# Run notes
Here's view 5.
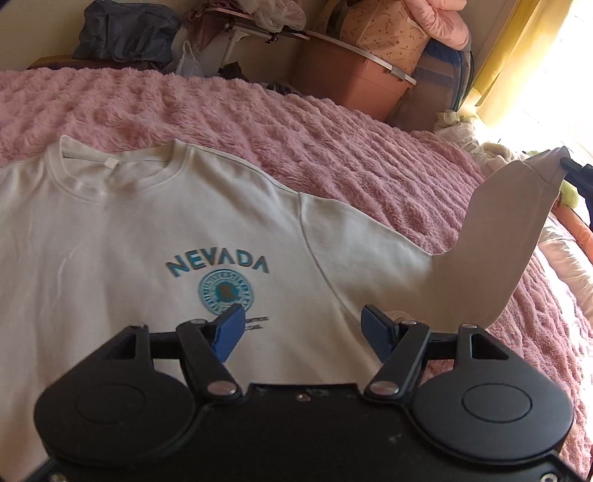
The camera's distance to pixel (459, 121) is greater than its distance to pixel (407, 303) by 82cm.
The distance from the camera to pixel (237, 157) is 35cm.
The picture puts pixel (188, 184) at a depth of 29cm.
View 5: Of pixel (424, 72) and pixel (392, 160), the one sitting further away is pixel (424, 72).
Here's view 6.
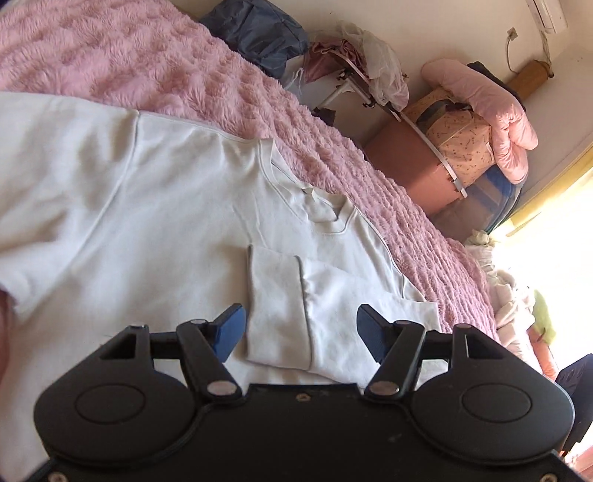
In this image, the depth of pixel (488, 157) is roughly 119cm.
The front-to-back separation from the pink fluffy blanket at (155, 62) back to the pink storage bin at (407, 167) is 110cm.
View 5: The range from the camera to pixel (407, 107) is 131cm.
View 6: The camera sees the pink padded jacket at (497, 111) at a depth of 97cm.
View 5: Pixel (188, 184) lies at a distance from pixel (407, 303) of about 29cm.
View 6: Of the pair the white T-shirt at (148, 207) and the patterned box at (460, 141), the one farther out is the patterned box.
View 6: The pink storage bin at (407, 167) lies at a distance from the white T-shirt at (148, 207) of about 142cm.
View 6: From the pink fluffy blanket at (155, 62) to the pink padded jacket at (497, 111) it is 136cm.
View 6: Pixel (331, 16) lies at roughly 112cm from the camera.
